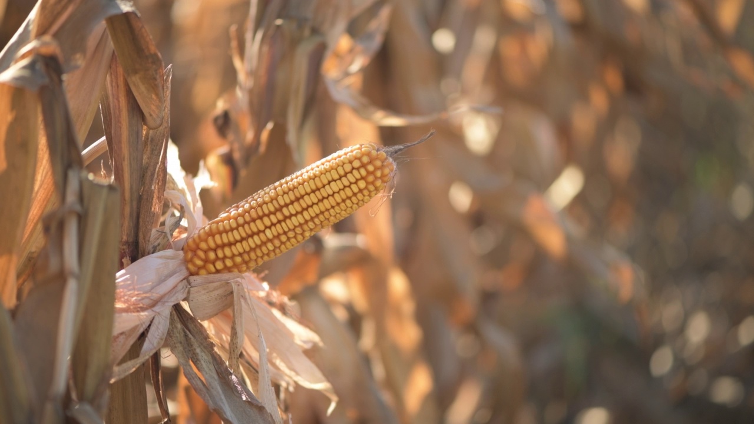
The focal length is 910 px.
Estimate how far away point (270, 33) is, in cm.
94.8
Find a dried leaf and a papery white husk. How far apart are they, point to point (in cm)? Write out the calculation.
Dried leaf: pixel (96, 292), depth ~ 61.1 cm
Papery white husk: pixel (174, 287), depth ~ 70.4 cm
Gap in the image plane ~ 3.2 cm
Depth gap = 70.4 - 61.1 = 9.3 cm
Straight-line distance = sqrt(gap in the image plane**2 + depth gap**2) = sqrt(3.2**2 + 9.3**2) = 9.8 cm
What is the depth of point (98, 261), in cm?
61.0
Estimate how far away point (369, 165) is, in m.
0.672
